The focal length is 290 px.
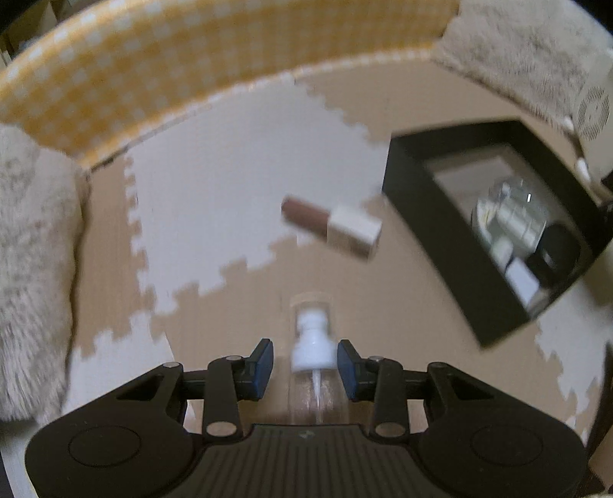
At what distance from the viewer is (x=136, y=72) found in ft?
0.810

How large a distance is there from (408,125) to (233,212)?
0.248 metres

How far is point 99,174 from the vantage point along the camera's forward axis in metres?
0.319

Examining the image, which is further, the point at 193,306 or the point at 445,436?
the point at 193,306

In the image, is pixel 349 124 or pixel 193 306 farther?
pixel 349 124

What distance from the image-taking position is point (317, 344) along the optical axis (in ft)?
0.487

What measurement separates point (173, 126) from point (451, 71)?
530 mm

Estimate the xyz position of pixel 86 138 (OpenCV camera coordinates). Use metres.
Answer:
(-0.320, -0.207, 0.286)

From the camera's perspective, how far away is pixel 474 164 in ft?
0.889

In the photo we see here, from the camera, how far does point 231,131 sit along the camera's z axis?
0.323 metres

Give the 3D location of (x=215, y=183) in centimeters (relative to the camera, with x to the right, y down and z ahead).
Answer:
(-9.6, -10.3, 28.3)

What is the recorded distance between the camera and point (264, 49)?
313 millimetres

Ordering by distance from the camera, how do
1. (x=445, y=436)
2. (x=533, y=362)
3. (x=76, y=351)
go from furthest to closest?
(x=76, y=351) → (x=533, y=362) → (x=445, y=436)

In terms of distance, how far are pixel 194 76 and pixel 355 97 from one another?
0.234 metres

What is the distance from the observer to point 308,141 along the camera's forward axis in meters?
0.302

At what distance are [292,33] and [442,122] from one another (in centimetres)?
25.1

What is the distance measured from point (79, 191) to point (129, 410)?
1.133 feet

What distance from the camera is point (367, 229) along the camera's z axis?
207 millimetres

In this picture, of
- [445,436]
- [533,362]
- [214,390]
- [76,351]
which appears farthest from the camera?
[76,351]

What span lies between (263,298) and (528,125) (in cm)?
52.0

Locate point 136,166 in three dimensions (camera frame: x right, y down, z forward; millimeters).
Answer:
(-227, -152, 314)

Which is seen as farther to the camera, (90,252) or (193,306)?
(90,252)

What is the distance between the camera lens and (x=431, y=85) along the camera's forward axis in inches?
14.56
